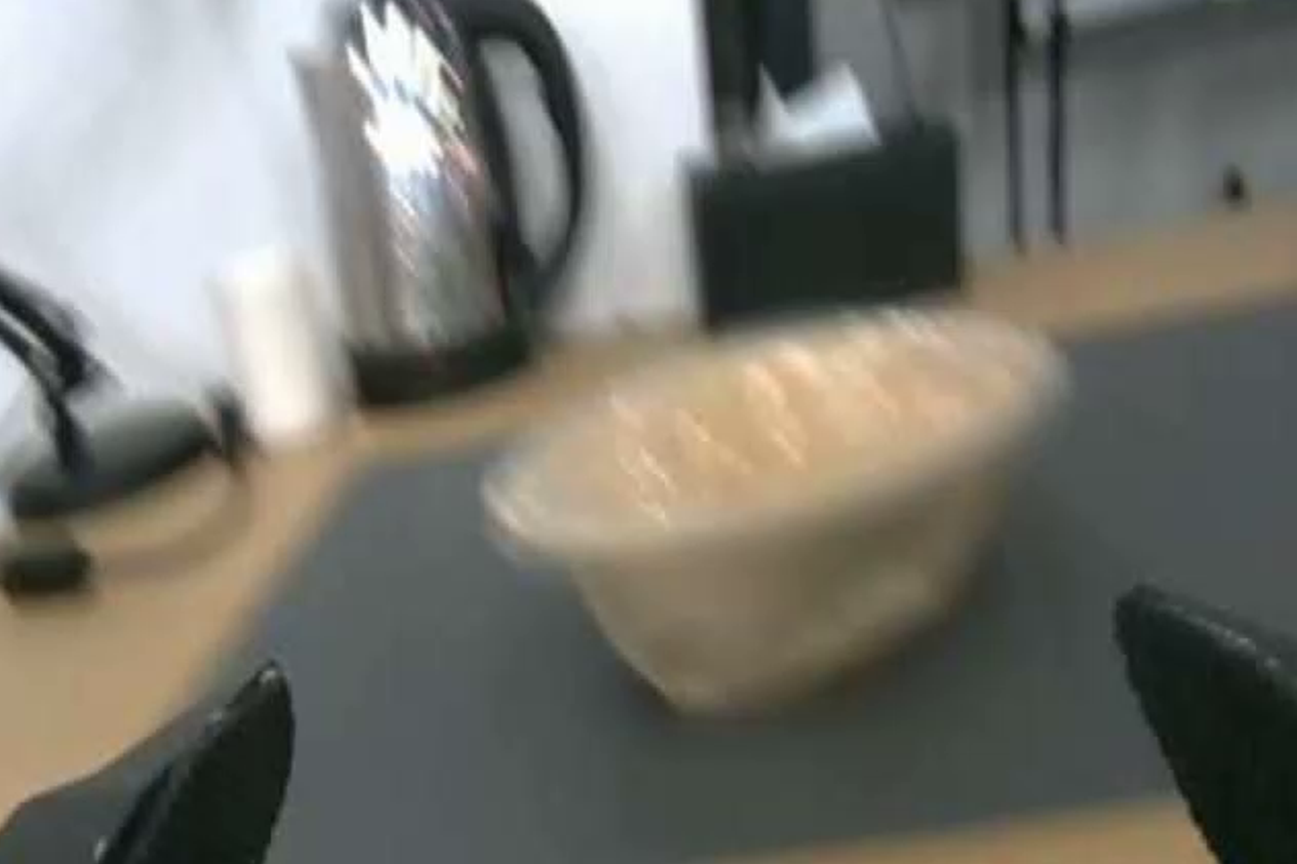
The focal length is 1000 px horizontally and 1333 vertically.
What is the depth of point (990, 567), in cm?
38.8
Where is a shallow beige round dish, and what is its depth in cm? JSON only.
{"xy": [770, 501], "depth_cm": 27.9}
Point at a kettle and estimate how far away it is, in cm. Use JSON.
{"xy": [442, 276], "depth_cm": 71.6}
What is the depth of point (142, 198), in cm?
84.6
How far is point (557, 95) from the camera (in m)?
0.750
